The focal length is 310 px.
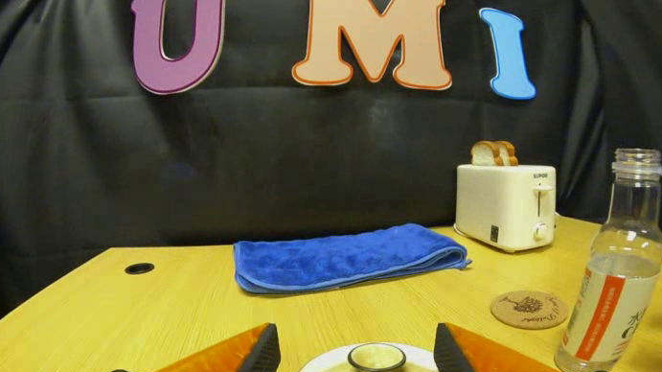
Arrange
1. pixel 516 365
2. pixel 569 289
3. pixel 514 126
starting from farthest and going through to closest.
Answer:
pixel 514 126 → pixel 569 289 → pixel 516 365

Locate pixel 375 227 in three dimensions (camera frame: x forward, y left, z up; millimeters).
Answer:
(636, -93, -100)

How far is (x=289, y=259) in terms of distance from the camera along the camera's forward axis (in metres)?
0.437

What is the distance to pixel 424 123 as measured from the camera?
1.999ft

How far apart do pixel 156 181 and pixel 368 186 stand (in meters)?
0.433

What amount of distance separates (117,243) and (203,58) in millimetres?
472

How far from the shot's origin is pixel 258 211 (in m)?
0.588

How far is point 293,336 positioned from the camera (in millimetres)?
266

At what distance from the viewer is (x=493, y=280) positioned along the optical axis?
1.200 feet

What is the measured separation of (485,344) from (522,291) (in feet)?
0.881

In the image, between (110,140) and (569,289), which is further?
(110,140)

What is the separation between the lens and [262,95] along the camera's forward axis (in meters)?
0.559

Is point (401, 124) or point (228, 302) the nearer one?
point (228, 302)

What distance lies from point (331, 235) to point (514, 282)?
0.372 m

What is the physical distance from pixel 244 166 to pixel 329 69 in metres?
0.267

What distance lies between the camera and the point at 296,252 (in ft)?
1.526

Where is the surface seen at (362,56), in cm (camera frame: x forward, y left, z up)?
(56.5, -5.9, 29.7)

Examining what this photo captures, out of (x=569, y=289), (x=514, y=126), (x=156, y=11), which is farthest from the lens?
(x=514, y=126)

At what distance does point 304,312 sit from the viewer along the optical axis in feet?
1.053

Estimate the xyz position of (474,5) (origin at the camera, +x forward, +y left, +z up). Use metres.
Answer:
(0.591, -0.350, 0.531)

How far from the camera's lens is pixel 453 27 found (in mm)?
590

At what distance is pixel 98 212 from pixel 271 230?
0.399 meters

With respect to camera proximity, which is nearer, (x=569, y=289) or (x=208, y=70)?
(x=569, y=289)
